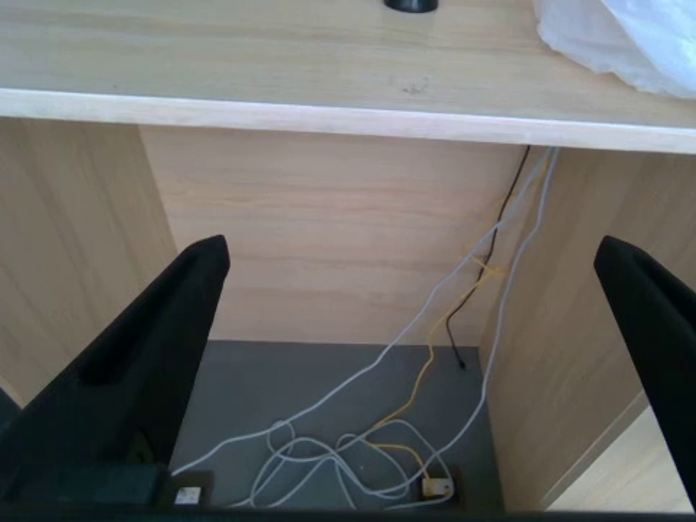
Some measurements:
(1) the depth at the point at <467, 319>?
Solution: 1237 mm
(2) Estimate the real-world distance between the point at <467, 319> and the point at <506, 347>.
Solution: 170 mm
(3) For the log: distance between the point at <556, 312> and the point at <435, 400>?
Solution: 482 mm
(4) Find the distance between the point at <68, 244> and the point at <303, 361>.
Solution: 704 mm
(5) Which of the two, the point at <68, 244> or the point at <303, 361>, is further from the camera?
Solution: the point at <303, 361>
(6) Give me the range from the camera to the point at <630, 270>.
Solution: 115 mm
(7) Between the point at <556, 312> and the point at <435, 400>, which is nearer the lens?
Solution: the point at <556, 312>
